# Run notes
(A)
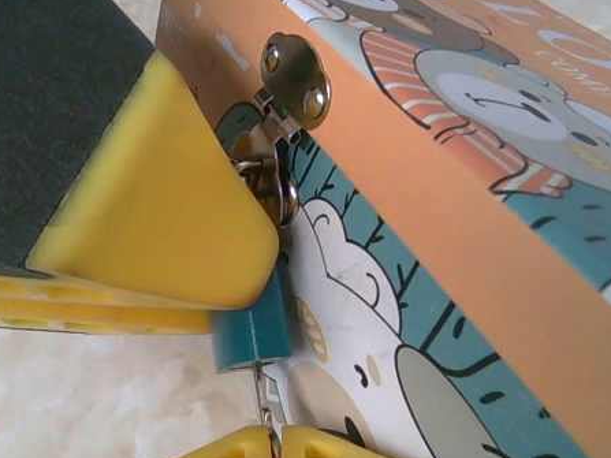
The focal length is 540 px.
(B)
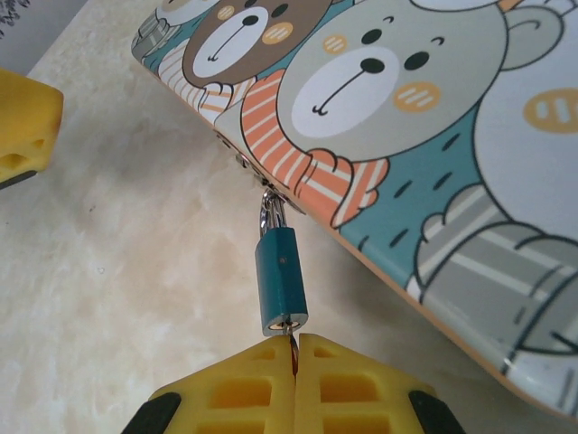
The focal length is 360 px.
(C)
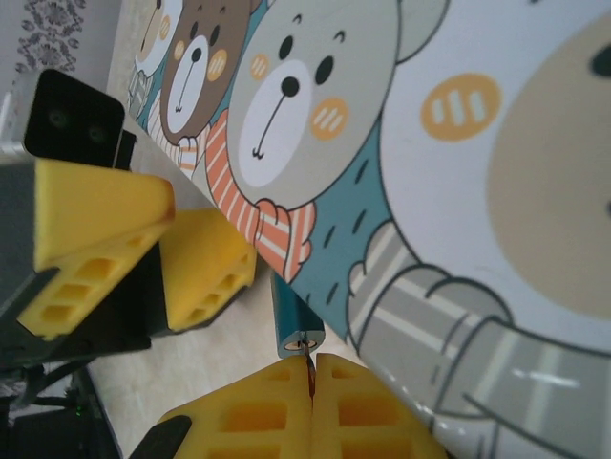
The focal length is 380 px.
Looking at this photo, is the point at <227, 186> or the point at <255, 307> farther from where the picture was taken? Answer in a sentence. Checking the point at <227, 186> against the point at <255, 307>, the farther from the camera turns out to be the point at <255, 307>.
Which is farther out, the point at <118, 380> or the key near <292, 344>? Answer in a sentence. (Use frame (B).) Measured from the camera, the farther of the point at <118, 380> and the key near <292, 344> is the point at <118, 380>.
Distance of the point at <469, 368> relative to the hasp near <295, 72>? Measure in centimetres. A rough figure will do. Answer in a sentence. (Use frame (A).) The distance of the hasp near <295, 72> from the point at <469, 368> is about 5 cm.
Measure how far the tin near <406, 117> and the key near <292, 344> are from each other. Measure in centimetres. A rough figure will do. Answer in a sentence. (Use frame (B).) A straight line from the tin near <406, 117> to the key near <292, 344> would be 6 cm long.
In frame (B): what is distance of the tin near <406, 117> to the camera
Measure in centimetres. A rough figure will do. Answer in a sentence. Along the camera's viewing axis, the tin near <406, 117> is 6 cm out.
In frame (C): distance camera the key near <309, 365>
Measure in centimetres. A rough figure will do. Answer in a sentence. From the lens, the key near <309, 365> is about 8 cm away.
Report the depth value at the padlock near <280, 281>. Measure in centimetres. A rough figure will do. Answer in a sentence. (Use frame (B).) In camera coordinates, the padlock near <280, 281> has a depth of 9 cm.
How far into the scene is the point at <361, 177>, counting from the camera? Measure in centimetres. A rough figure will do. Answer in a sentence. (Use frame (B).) The point at <361, 177> lies at roughly 6 cm from the camera.
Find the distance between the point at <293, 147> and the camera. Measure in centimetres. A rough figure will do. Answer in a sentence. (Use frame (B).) The range from the camera to the point at <293, 147> is 7 cm.
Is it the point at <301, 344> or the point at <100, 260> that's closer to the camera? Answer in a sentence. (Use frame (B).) Comparing how far the point at <301, 344> and the point at <100, 260> are from the camera, the nearer is the point at <301, 344>.
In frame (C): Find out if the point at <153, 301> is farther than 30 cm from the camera No.
